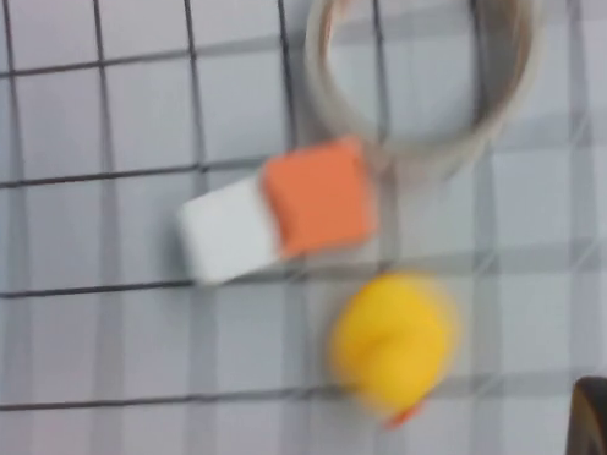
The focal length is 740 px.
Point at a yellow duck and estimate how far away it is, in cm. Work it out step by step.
Location: (395, 334)
Opposite edges: (350, 301), (441, 378)
Apparent size = √((441 − 350)² + (378 − 301)²) = 119 px
Physical size ≈ 4.7 cm
Depth = focal length × physical size / apparent size = 740 × 4.7 / 119 = 29.2 cm
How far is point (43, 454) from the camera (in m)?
0.312
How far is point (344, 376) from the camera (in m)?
0.307
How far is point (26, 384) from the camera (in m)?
0.315
